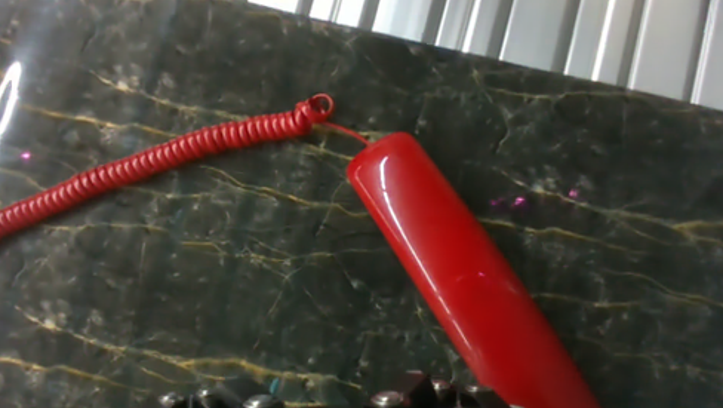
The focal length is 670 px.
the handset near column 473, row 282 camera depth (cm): 35.8
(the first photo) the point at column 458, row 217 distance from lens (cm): 36.6
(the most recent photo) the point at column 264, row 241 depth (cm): 39.7
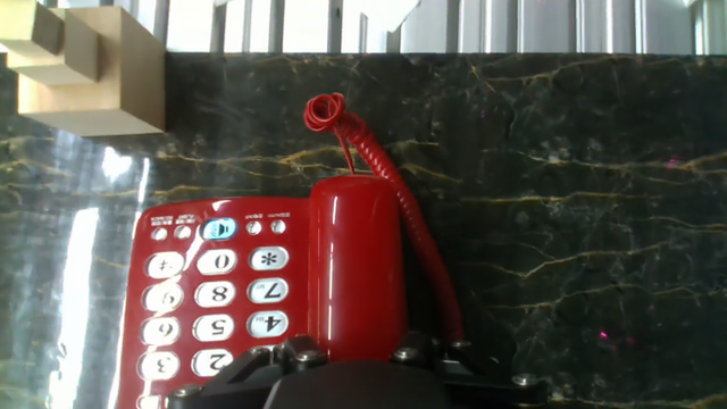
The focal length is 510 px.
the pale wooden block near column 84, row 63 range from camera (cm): 27.3
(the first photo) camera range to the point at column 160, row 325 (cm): 38.9
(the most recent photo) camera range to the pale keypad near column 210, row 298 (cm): 29.3
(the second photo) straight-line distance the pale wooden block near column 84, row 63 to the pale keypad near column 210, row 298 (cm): 14.3
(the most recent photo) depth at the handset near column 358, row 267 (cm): 21.2
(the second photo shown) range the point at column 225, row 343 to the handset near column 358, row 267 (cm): 11.7
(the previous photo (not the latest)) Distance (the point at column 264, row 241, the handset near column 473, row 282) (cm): 12.5
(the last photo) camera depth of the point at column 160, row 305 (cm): 29.4
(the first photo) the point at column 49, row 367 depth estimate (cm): 38.4
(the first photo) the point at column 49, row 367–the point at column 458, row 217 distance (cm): 25.0
